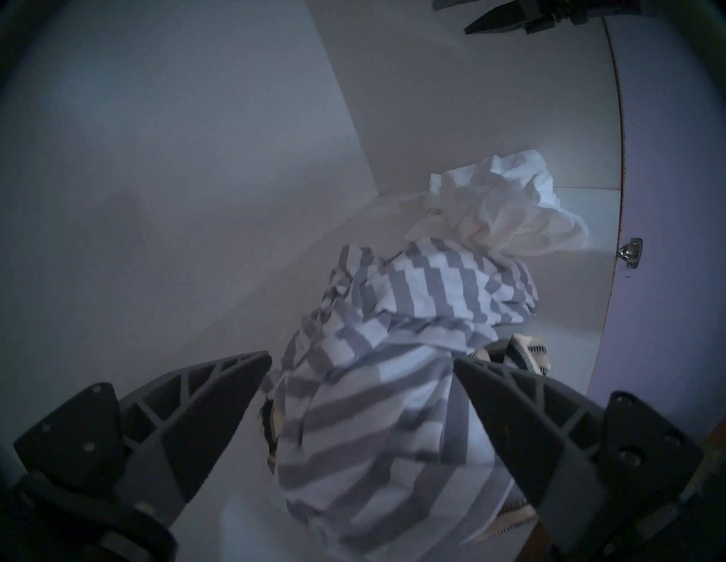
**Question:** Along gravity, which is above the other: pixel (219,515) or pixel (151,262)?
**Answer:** pixel (151,262)

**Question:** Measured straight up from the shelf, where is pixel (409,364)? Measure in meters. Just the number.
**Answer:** 0.073

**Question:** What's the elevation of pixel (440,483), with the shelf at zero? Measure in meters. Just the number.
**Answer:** 0.057

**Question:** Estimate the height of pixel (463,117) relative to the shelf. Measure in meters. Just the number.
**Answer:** 0.137

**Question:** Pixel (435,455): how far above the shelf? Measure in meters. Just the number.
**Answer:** 0.057

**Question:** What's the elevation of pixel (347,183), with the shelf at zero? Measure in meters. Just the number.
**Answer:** 0.074

